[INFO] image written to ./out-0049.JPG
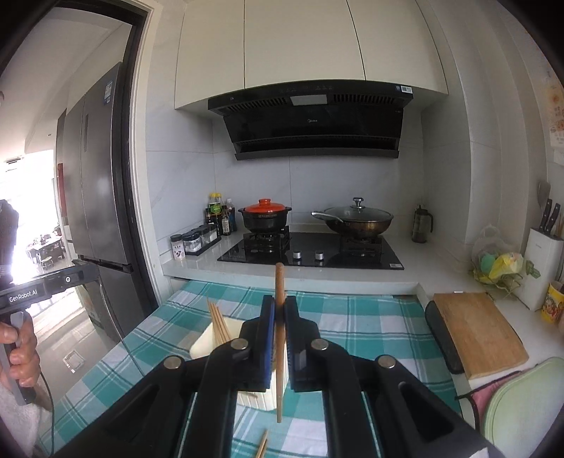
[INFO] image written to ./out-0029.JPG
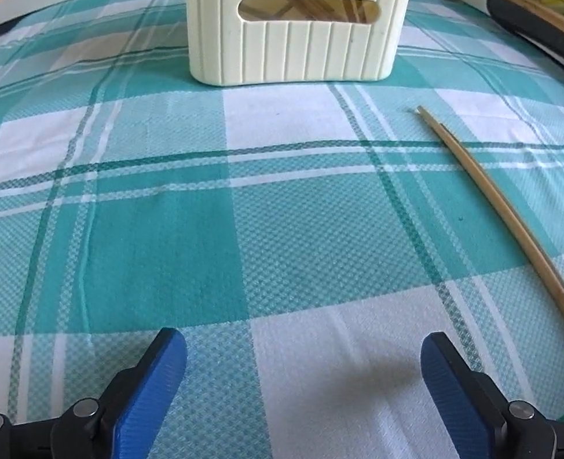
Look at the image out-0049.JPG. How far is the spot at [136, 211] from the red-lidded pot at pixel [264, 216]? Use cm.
~55.3 centimeters.
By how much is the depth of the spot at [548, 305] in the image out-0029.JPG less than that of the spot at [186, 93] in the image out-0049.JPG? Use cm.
65.4 centimeters.
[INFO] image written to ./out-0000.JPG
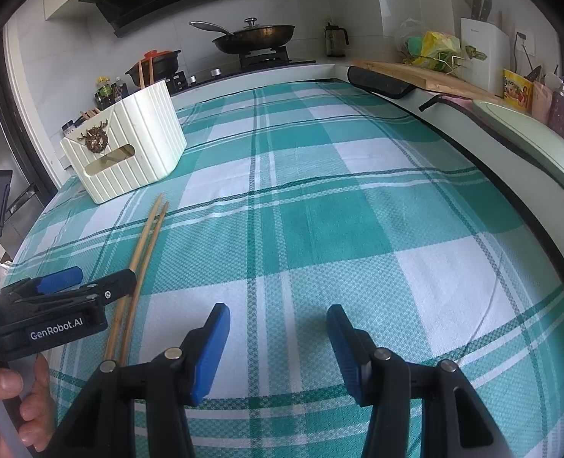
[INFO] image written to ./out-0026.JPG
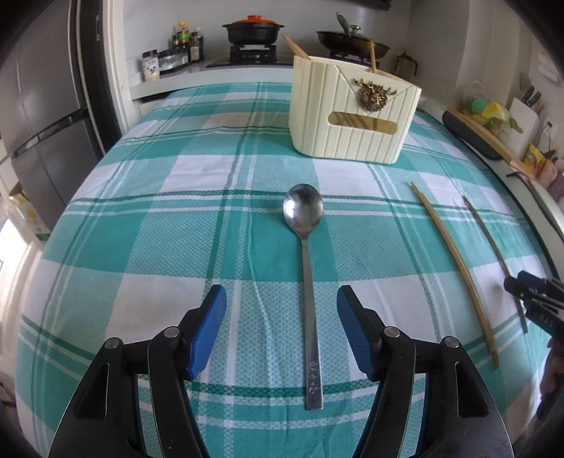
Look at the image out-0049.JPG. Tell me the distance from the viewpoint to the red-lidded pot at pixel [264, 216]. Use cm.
~93.5 centimeters.
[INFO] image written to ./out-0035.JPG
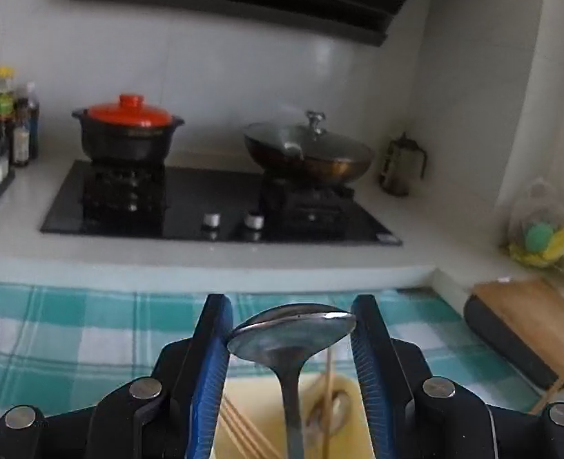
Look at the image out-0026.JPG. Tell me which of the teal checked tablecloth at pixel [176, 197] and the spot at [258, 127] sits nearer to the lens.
The teal checked tablecloth at pixel [176, 197].
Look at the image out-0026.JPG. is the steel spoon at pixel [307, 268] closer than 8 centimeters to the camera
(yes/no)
No.
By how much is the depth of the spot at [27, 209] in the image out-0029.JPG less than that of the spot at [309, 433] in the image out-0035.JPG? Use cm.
26.6 centimeters.
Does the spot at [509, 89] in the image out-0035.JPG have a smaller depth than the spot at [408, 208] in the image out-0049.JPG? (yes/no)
Yes.
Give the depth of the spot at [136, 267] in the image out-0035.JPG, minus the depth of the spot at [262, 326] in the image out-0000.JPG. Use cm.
53.7 centimeters.
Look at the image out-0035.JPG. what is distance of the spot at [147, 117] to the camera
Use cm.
~82.3 centimeters.
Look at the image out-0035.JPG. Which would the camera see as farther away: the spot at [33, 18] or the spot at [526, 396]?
The spot at [33, 18].
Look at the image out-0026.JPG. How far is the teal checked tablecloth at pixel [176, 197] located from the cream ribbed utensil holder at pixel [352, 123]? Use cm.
~21.9 centimeters.
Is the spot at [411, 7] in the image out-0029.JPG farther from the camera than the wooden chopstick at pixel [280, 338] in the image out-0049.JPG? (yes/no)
Yes.
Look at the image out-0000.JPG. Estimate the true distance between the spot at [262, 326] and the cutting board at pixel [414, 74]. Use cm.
~41.4 centimeters.
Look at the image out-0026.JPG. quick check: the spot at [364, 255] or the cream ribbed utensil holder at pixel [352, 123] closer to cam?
The spot at [364, 255].
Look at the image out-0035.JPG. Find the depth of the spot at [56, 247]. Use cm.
~64.9 centimeters.
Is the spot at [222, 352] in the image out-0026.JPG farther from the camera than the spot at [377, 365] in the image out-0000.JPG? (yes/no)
Yes.
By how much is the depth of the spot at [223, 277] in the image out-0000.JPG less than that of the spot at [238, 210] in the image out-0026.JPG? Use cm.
4.6 centimeters.
